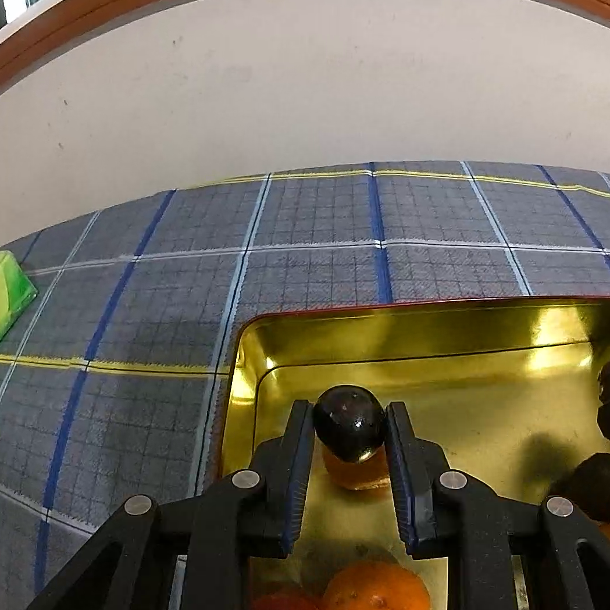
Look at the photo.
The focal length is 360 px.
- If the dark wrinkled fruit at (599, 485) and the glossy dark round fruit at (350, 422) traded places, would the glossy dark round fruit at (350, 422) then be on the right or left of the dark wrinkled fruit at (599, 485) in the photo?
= right
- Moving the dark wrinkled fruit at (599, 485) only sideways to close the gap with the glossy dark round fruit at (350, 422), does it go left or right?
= left
